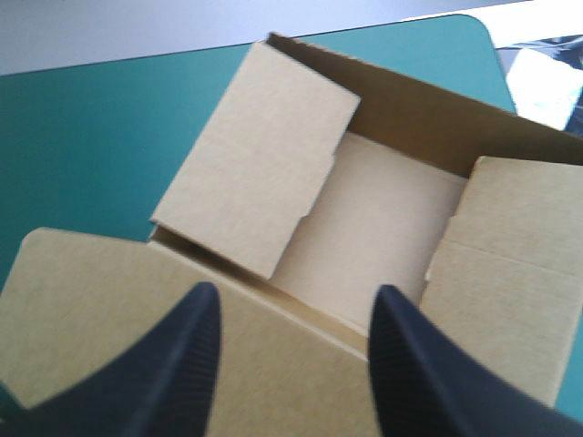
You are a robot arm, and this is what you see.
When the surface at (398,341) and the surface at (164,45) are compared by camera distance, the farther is the surface at (164,45).
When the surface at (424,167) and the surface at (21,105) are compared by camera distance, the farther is the surface at (21,105).
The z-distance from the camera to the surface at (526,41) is 50 cm.
